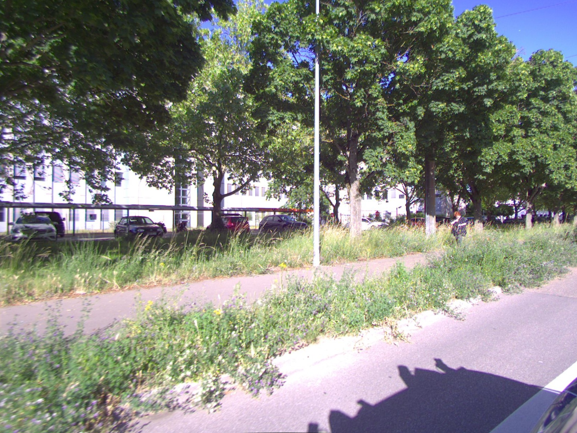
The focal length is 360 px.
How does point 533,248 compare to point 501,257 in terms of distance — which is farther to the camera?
point 533,248

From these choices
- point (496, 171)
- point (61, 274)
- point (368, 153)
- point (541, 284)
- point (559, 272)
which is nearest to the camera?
point (61, 274)

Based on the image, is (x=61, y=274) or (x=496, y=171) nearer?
(x=61, y=274)

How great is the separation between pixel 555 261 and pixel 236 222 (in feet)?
59.4

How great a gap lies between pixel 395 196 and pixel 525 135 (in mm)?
57818

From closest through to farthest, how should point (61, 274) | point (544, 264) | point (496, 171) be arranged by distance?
point (61, 274)
point (544, 264)
point (496, 171)

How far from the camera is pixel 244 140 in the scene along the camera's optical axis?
1633 cm

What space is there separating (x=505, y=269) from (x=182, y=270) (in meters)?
6.99

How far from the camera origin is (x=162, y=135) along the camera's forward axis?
17.4 m

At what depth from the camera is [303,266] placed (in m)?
9.40

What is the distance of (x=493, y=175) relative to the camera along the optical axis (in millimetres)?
18808

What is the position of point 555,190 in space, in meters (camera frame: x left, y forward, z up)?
(-25.08, 33.71, 2.34)

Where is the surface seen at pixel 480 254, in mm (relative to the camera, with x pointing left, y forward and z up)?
(-4448, 8322, -847)

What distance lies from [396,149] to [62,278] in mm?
9614

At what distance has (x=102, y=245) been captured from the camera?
52.5ft

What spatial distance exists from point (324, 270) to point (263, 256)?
1.52m

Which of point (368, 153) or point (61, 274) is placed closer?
point (61, 274)

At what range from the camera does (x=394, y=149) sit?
1149 cm

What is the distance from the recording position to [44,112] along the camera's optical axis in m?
8.42

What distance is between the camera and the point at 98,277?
6.75 metres

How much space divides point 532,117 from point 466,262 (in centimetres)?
1446

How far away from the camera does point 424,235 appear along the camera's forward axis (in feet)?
49.2

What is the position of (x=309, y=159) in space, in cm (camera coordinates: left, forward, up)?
(-99, 1713, 264)
